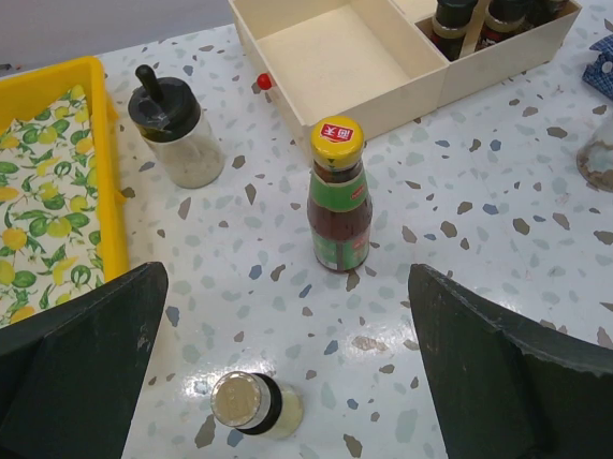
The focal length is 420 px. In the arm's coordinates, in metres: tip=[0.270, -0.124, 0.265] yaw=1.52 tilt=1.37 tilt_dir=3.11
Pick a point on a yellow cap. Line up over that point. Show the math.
Yellow cap: at (337, 139)
Where the gripper would land: (327, 375)
Offset right in the picture: about 0.020 m
Offset up in the picture: about 0.106 m
Picture right, in the arm's axes = (cos(yaw), sin(yaw)) = (cos(1.52), sin(1.52)) = (0.051, 0.999)
Picture up, in the arm's axes = (-sin(yaw), cos(yaw)) = (-0.999, 0.051)
Move = offset right * picture right + offset up * picture up = 0.020 * (0.051, 0.999) + 0.106 * (-0.999, 0.051) = (-0.105, 0.025) m
Target = tip + move = (0.270, -0.124) + (-0.105, 0.025) = (0.165, -0.099) m
Length of the move = sqrt((-0.105)^2 + 0.025^2) = 0.108 m
Lined up before moving (within 0.02 m)? 0.108 >= 0.02, so no
